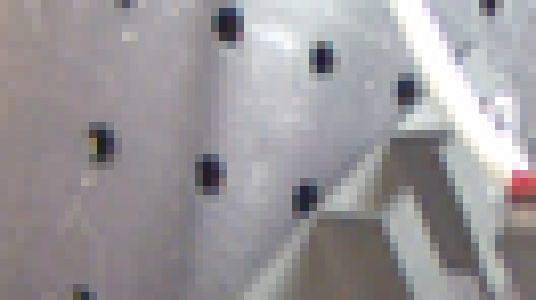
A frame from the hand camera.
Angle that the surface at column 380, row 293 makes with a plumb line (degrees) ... 0
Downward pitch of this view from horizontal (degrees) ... 60
